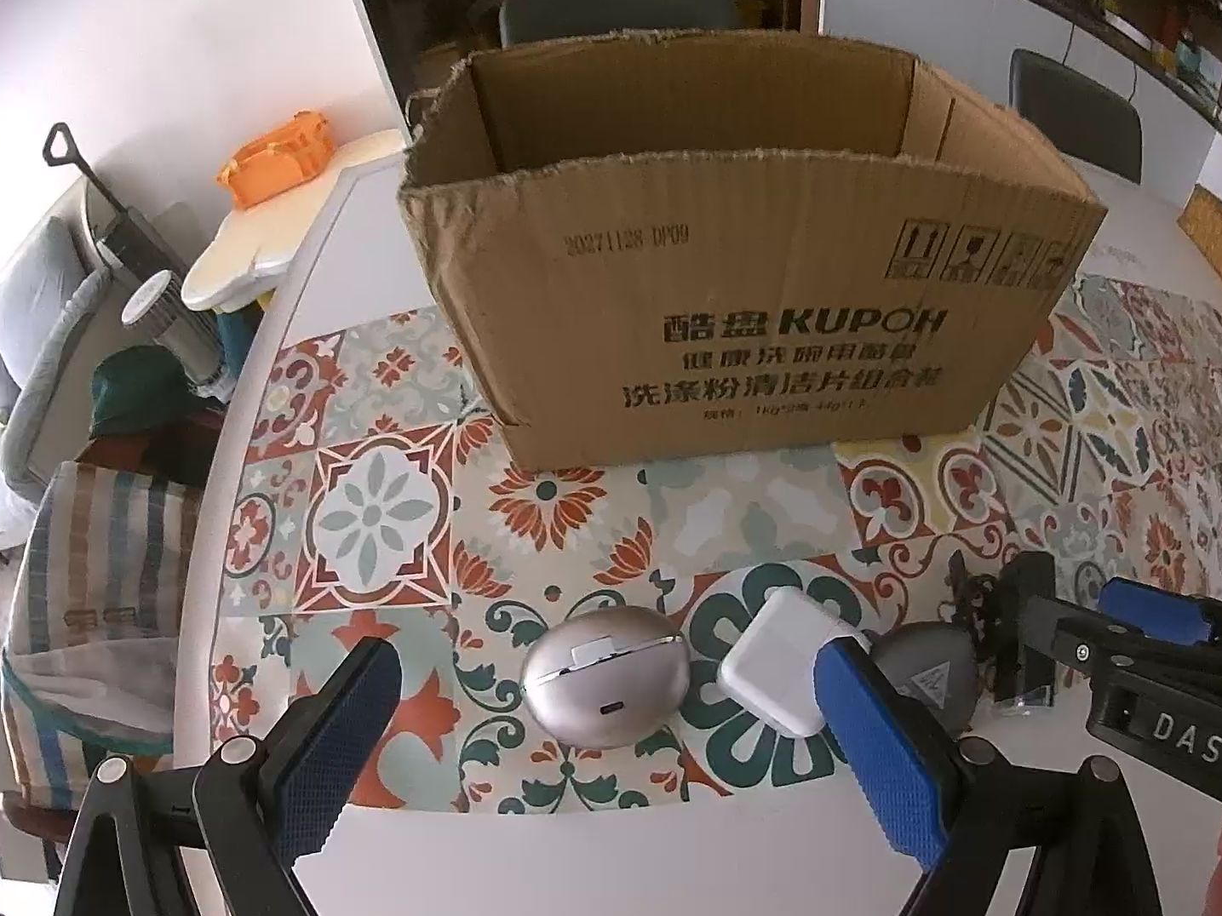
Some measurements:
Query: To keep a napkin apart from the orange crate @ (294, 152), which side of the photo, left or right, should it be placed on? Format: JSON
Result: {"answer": "right"}
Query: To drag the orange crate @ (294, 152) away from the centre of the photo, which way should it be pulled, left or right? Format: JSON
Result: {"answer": "left"}
